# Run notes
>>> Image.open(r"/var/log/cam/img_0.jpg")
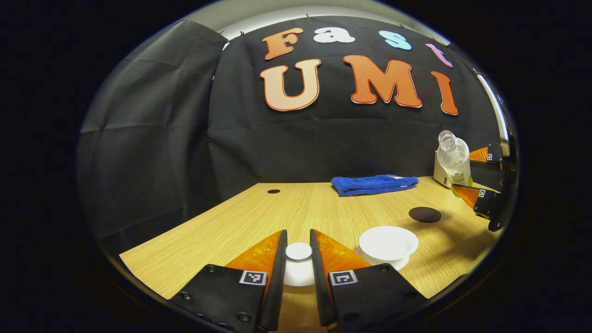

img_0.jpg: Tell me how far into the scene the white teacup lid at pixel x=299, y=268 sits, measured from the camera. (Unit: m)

roughly 0.087 m

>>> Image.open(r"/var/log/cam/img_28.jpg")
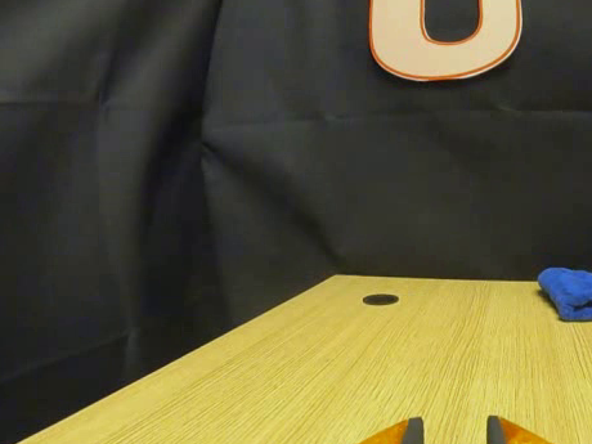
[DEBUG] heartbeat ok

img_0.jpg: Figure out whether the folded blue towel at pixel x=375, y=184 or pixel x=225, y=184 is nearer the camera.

the folded blue towel at pixel x=375, y=184

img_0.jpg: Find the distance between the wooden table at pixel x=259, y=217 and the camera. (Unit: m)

roughly 0.385 m

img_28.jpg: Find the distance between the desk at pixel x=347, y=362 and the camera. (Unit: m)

roughly 0.412 m

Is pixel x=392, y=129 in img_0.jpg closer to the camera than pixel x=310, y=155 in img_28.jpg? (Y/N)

Y

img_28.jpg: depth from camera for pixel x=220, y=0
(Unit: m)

roughly 0.744 m

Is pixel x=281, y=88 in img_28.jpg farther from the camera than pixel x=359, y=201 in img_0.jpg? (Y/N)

Y

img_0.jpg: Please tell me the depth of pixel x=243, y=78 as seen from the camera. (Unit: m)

roughly 0.641 m

